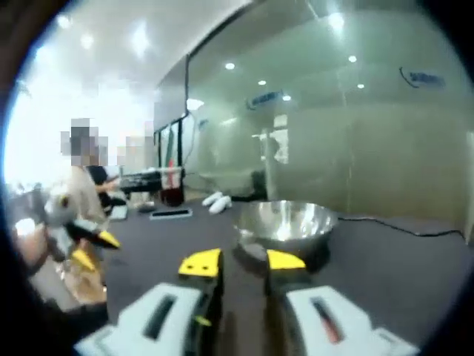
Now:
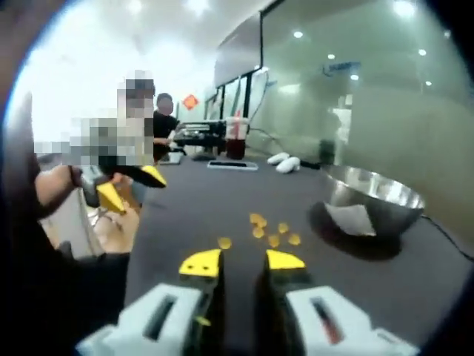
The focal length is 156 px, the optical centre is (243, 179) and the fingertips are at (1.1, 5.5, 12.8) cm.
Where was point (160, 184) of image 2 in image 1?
[114, 246]
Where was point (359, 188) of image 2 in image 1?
[274, 220]
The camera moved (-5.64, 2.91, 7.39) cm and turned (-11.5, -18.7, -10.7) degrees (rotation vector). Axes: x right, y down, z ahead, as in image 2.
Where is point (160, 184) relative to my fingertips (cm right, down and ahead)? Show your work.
Match in image 1: (114, 246)
Lens distortion: too large to triangulate
Depth by eye ≈ 21.5 cm
Right of the camera ≈ -12.8 cm
Down from the camera ≈ 0.7 cm
From the fingertips = (right, down, depth) - fingertips = (-12.8, 0.7, 21.5) - (1.1, 5.5, 12.8) = (-13.9, -4.8, 8.7) cm
Between the fingers? no
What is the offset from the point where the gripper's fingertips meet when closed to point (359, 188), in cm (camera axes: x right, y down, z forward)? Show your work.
Match in image 1: (274, 220)
Lens distortion: too large to triangulate
Depth by eye ≈ 23.2 cm
Right of the camera ≈ 21.6 cm
Down from the camera ≈ 1.7 cm
From the fingertips = (right, down, depth) - fingertips = (21.6, 1.7, 23.2) - (1.1, 5.5, 12.8) = (20.5, -3.8, 10.4) cm
Between the fingers? no
